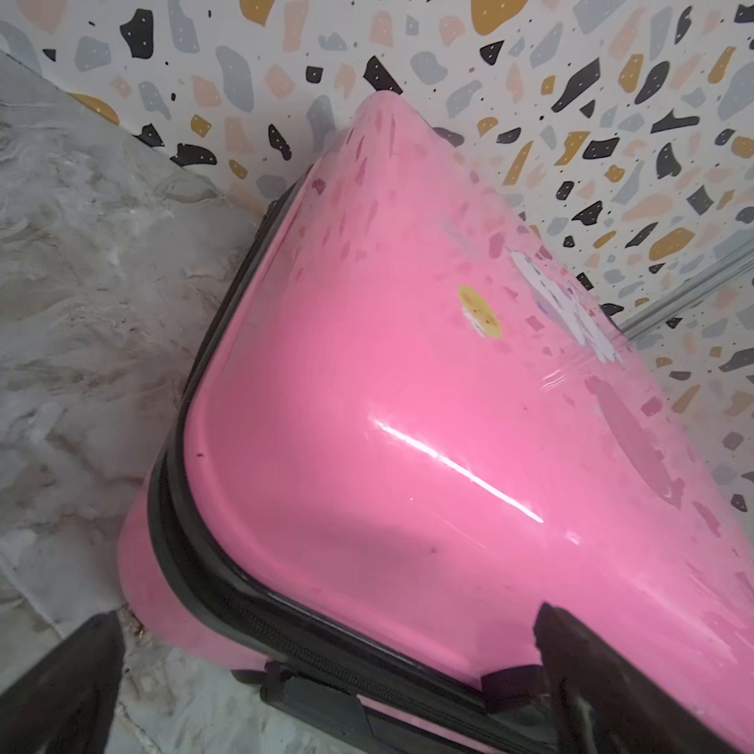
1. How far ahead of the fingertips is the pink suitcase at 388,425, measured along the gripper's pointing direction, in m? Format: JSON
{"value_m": 0.038}
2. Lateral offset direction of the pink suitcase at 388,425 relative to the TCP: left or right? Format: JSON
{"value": "right"}
